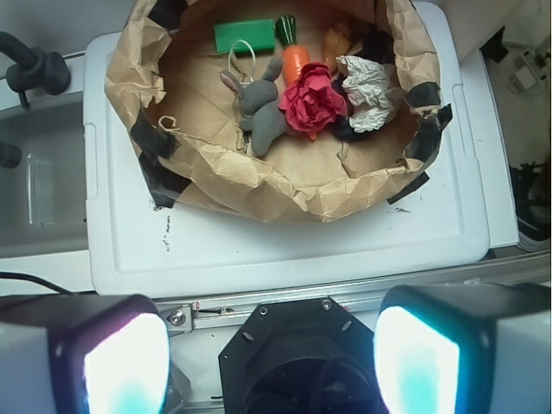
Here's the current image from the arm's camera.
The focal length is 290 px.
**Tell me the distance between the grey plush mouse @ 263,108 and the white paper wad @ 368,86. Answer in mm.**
Measured point to point, the grey plush mouse @ 263,108 and the white paper wad @ 368,86 are 99 mm apart.

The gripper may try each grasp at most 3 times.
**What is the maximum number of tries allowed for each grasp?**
3 tries

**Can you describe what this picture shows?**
A gripper camera looks down at an open brown paper container holding several small items, including a toy carrot and a grey plush toy, on a white plastic surface.

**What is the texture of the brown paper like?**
The brown paper is wrinkled and creased.

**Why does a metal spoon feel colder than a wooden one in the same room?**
Metal conducts heat away from your hand faster than wood does.

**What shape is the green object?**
A rectangular block

